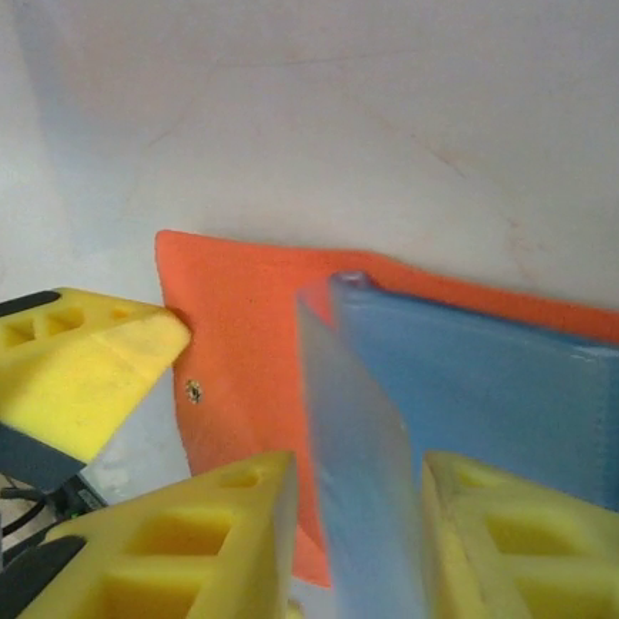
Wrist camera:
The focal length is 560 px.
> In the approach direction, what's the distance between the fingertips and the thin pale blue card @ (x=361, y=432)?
0.034 m
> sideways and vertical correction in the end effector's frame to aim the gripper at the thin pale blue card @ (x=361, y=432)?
Right by 0.001 m and down by 0.021 m
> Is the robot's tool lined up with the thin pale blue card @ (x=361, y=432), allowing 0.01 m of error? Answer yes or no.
No
